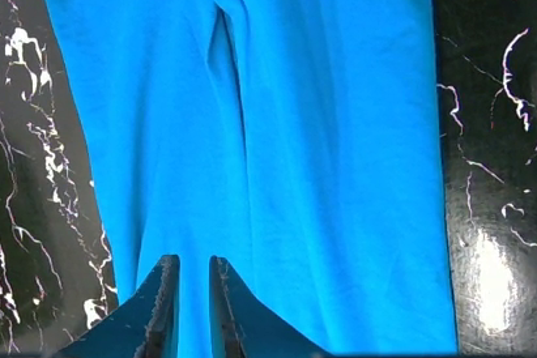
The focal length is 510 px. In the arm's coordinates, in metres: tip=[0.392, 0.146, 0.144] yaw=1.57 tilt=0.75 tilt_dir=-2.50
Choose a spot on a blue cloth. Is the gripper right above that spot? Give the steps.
Blue cloth: pixel (243, 21)
Spot straight below the gripper: (314, 176)
Error right in the image ≈ -0.036 m
Error up in the image ≈ 0.073 m
Image right, in the arm's axes = (cos(yaw), sin(yaw)) = (cos(1.57), sin(1.57)) = (0.001, 1.000)
Image up, in the arm's axes = (-sin(yaw), cos(yaw)) = (-1.000, 0.001)
Move = error right × image right + error up × image up = -0.036 × (0.001, 1.000) + 0.073 × (-1.000, 0.001) = (-0.073, -0.036) m
New position = tip + move = (0.392, 0.146) + (-0.073, -0.036) = (0.319, 0.110) m
Distance to move = √((-0.073)² + (-0.036)²) = 0.081 m
Lined up (within 0.02 m)? 0.081 ≥ 0.02, so no
